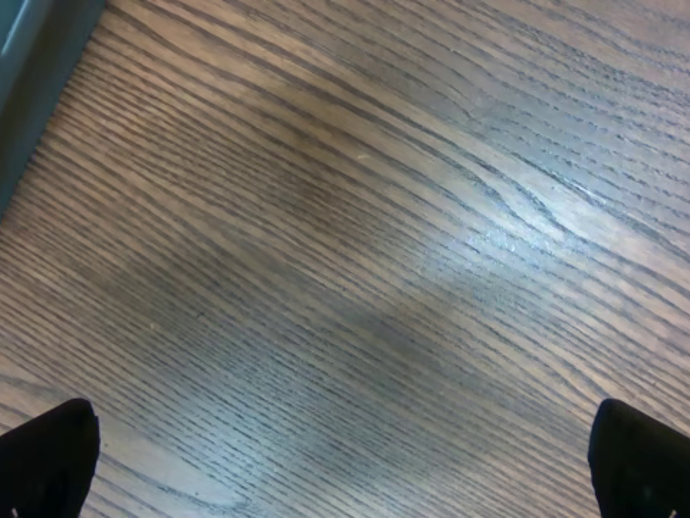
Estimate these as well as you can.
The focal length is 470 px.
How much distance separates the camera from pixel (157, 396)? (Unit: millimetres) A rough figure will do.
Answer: 182
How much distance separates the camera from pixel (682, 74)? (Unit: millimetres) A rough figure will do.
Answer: 155
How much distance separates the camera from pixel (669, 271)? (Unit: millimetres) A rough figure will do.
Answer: 162
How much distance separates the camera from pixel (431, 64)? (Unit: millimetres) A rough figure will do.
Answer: 161
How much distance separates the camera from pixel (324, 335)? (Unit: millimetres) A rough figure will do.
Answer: 174
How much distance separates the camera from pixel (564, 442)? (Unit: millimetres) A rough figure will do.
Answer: 171
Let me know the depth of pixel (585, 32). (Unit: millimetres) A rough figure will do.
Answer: 156
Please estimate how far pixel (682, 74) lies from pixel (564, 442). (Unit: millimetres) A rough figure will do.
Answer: 133
